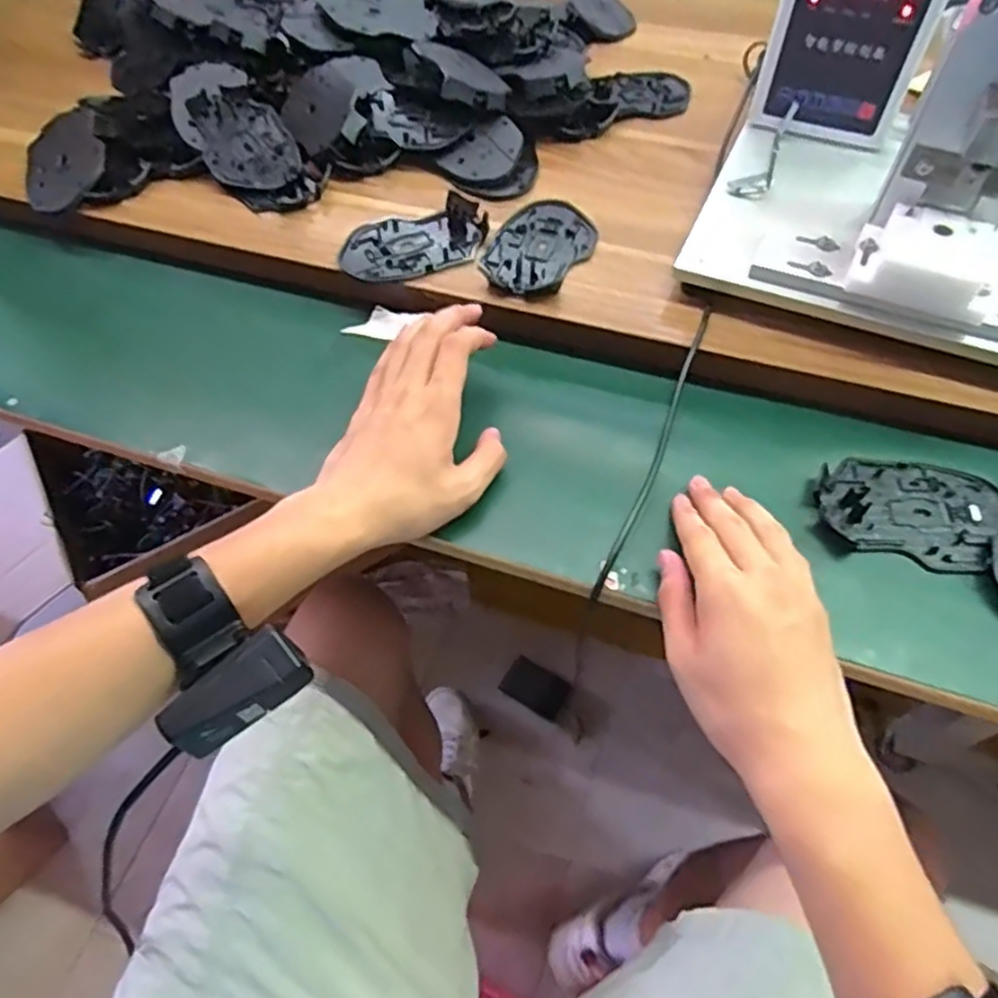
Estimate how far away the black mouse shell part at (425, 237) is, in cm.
53.2
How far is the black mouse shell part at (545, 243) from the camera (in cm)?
53.1
